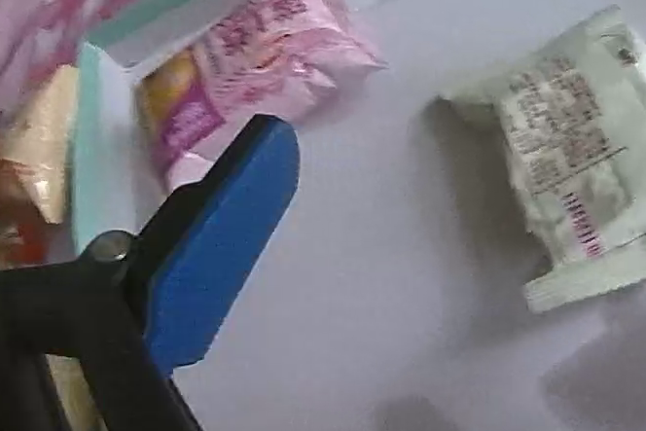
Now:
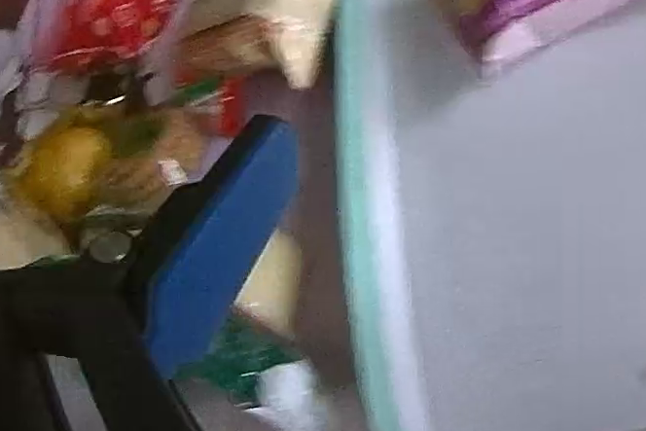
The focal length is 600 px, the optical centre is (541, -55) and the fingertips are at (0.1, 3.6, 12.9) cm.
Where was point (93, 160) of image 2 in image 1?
out of view
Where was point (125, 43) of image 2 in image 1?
out of view
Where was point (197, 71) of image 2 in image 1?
[4, 206]
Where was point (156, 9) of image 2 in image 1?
out of view
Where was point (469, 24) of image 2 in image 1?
[156, 157]
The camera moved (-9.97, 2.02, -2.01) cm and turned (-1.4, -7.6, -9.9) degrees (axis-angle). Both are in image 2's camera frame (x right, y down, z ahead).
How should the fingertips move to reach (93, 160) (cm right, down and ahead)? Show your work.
Match in image 1: out of view, so can't triangulate
Depth ≈ 20.7 cm
Right of the camera ≈ -20.8 cm
Down from the camera ≈ 9.9 cm
From the fingertips = (right, down, depth) - fingertips = (-20.8, 9.9, 20.7) - (0.1, 3.6, 12.9) = (-20.9, 6.3, 7.8) cm
Between the fingers? no
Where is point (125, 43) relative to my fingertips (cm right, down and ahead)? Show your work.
Match in image 1: out of view, so can't triangulate
Depth ≈ 23.9 cm
Right of the camera ≈ -20.4 cm
Down from the camera ≈ 4.8 cm
From the fingertips = (right, down, depth) - fingertips = (-20.4, 4.8, 23.9) - (0.1, 3.6, 12.9) = (-20.5, 1.2, 11.0) cm
Between the fingers? no
